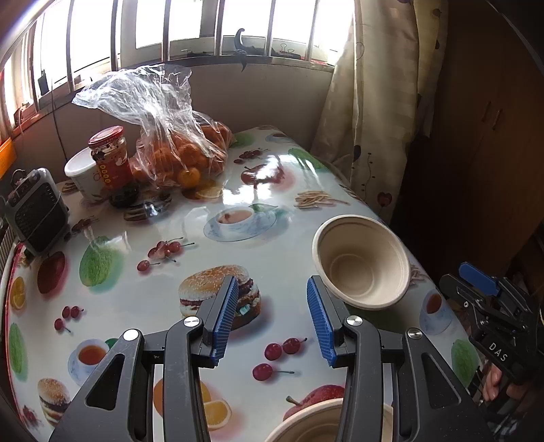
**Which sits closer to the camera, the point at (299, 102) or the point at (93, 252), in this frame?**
point at (93, 252)

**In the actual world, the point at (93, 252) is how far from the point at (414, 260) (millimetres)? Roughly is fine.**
512

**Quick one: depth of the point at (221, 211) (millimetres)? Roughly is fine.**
320

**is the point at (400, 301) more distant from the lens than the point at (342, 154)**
No.

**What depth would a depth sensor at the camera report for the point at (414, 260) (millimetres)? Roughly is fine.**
281

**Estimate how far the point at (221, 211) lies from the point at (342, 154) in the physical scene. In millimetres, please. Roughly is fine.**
515

